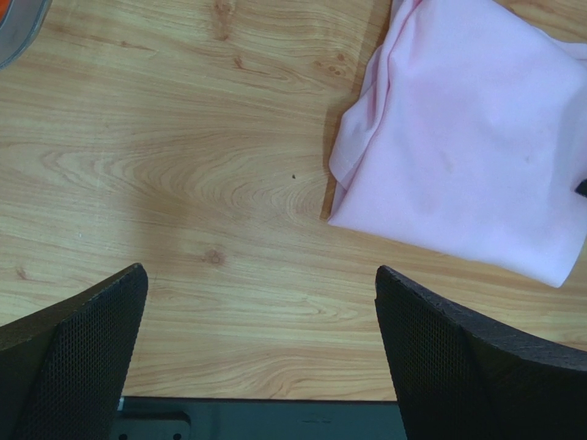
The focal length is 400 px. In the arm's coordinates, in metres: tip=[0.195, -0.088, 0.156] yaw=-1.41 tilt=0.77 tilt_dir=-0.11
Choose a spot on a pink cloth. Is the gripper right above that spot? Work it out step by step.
Pink cloth: at (467, 150)
Going straight down, the gripper lands at: (210, 220)
Error right in the image ≈ 0.195 m
Error up in the image ≈ 0.055 m
Image right, in the arm's axes = (cos(yaw), sin(yaw)) = (cos(-1.41), sin(-1.41)) = (0.160, -0.987)
Image up, in the arm's axes = (-sin(yaw), cos(yaw)) = (0.987, 0.160)
Move = error right × image right + error up × image up = 0.195 × (0.160, -0.987) + 0.055 × (0.987, 0.160) = (0.085, -0.184) m
Goal = tip + move = (0.195, -0.088) + (0.085, -0.184) = (0.280, -0.272) m
Length of the move = √(0.085² + (-0.184)²) = 0.203 m
Lined up (within 0.02 m)? 0.203 ≥ 0.02, so no
